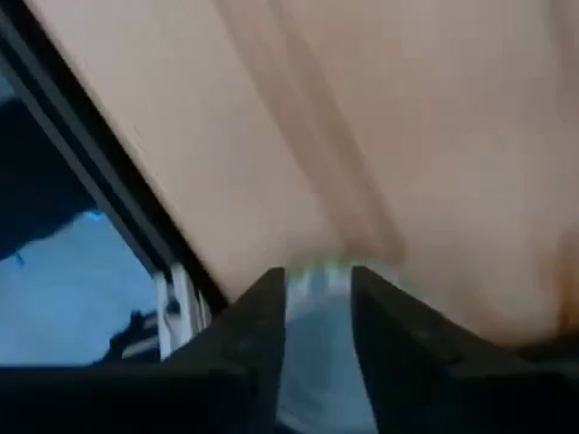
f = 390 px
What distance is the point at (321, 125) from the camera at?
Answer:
approximately 0.17 m
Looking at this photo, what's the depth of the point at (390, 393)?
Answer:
approximately 0.09 m
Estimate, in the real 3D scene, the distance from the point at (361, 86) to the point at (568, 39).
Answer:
approximately 0.07 m
